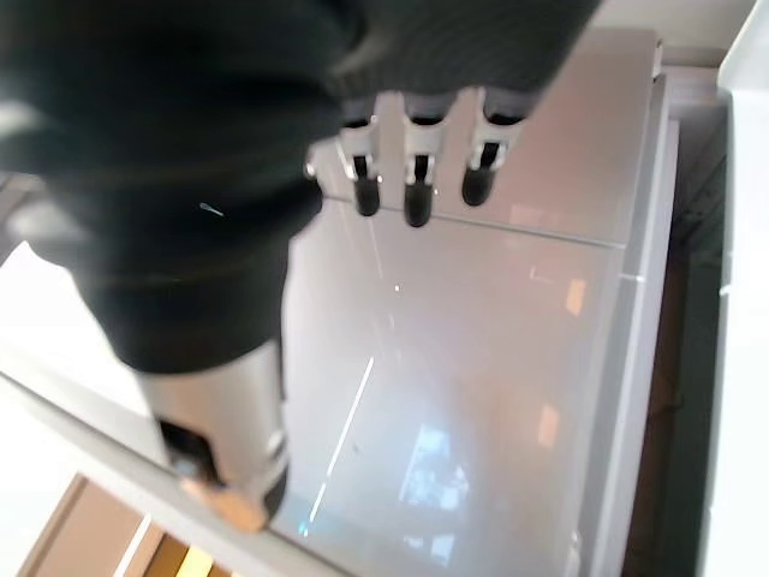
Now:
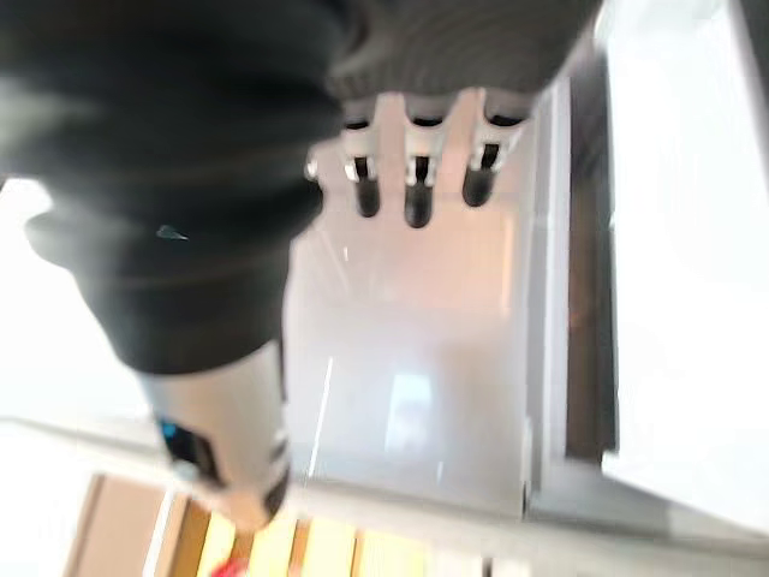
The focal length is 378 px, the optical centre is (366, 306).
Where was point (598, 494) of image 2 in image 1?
out of view
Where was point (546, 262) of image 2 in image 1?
[632, 330]
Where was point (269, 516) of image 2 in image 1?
on the gripper
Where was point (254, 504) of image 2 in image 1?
on the gripper
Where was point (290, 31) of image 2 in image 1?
on the gripper
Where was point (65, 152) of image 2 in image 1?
on the gripper
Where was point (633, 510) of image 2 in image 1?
out of view
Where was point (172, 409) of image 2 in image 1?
on the gripper
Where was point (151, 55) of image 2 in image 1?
on the gripper
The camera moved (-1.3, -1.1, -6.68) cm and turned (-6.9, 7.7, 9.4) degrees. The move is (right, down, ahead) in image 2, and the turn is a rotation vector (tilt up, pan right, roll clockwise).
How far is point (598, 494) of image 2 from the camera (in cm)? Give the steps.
Match in image 1: out of view, so can't triangulate
Estimated depth ≈ 43.0 cm
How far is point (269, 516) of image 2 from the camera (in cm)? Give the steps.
Match in image 1: it moves with the camera, so can't triangulate
Estimated depth ≈ 8.8 cm
